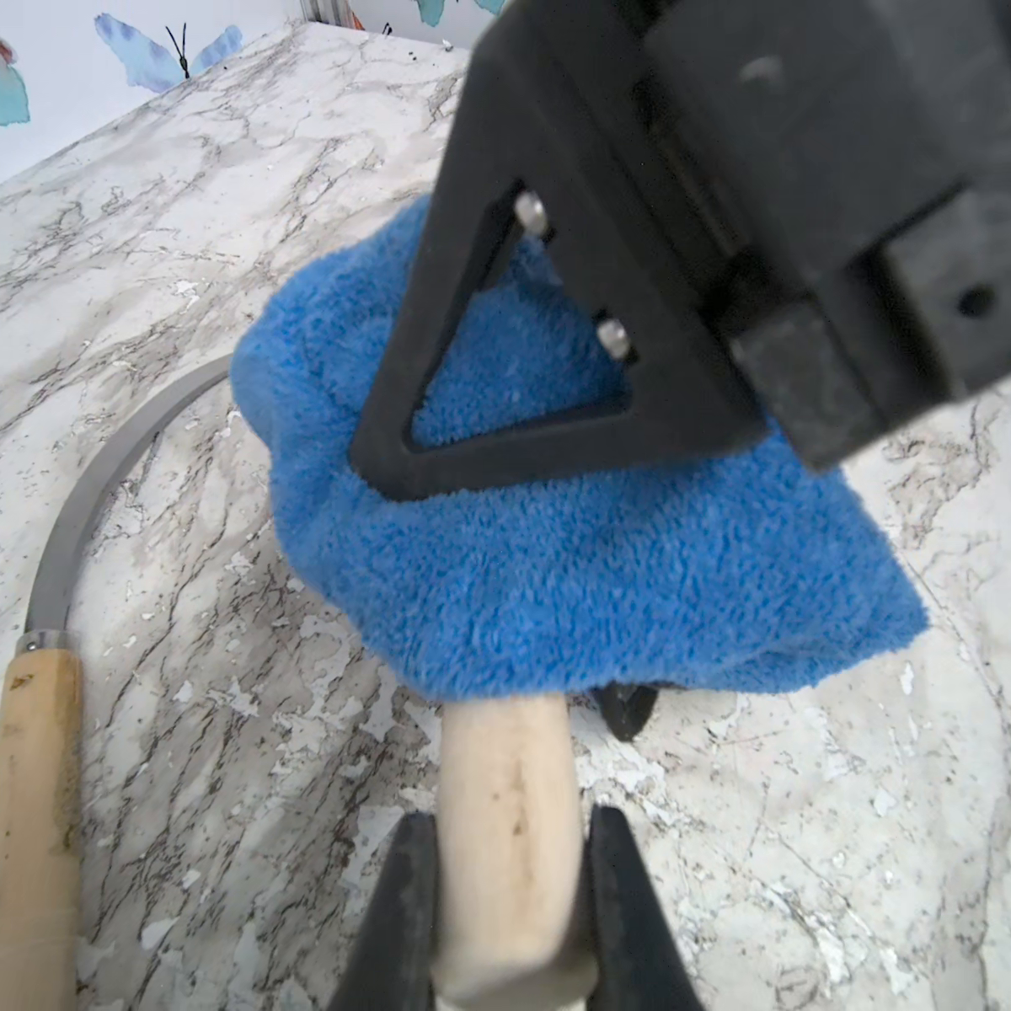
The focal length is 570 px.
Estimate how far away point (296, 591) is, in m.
0.21
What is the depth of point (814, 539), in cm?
9.7
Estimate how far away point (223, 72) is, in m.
0.49
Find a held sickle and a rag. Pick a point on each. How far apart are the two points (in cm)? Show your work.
Held sickle: at (505, 787), depth ~ 8.0 cm
Rag: at (593, 578), depth ~ 9.5 cm
Difference across the image ~ 3.0 cm
Depth difference = 9.5 - 8.0 = 1.5 cm
Distance = sqrt(difference across the image**2 + depth difference**2) = sqrt(3.0**2 + 1.5**2) = 3.4 cm
